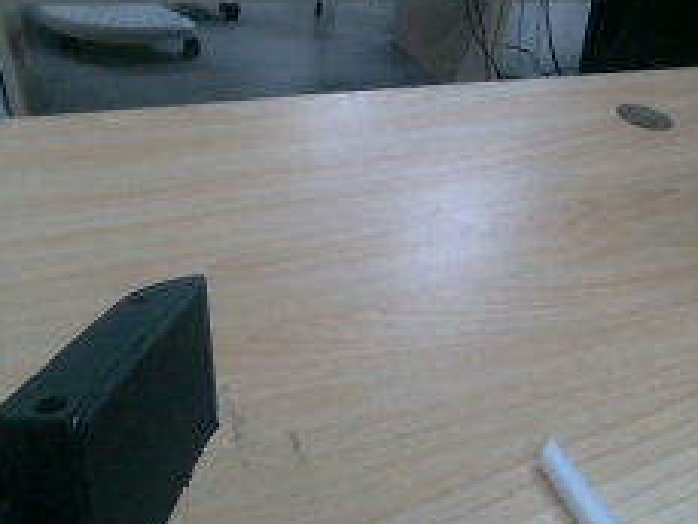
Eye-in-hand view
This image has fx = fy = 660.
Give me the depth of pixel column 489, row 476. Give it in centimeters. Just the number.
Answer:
25.6
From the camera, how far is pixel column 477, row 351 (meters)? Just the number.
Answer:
0.310
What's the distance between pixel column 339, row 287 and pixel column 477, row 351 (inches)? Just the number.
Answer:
3.0
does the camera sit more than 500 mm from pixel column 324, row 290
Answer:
No
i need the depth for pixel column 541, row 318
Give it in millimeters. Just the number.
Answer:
333
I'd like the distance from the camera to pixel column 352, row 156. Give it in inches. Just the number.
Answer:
17.5
